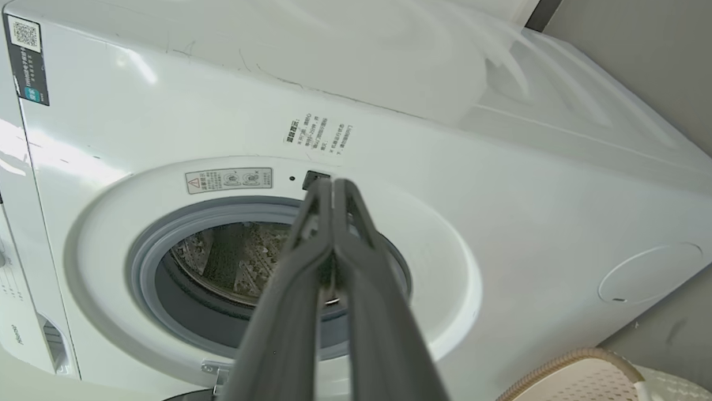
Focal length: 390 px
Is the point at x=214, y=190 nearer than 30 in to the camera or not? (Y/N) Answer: Y.
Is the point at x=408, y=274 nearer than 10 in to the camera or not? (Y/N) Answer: N.
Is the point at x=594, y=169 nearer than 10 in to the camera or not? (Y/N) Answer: N.
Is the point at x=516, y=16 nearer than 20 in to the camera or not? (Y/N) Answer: N.
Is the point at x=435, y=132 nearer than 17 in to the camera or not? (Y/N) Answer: Y.
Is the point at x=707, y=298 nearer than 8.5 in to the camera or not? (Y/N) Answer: N.
